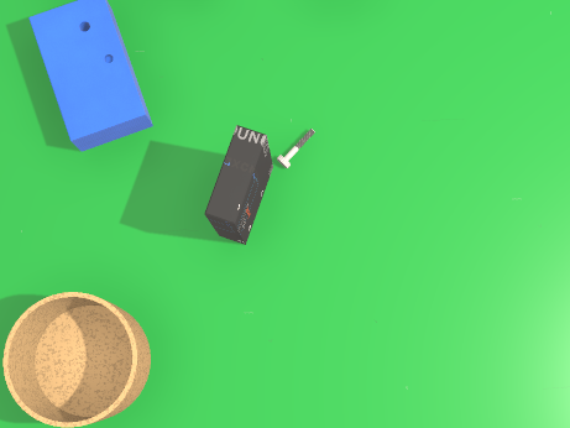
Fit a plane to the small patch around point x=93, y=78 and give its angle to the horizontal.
About 0 degrees.
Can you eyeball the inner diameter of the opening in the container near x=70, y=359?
About 7.2 centimeters.
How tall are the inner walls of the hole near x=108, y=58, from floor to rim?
About 0.4 centimeters.
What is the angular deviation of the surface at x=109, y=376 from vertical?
About 90 degrees.
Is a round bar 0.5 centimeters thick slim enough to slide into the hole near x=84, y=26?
Yes.
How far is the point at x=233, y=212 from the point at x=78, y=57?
About 16.2 centimeters.
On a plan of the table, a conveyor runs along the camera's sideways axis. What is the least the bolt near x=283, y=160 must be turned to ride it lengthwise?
About 47 degrees.
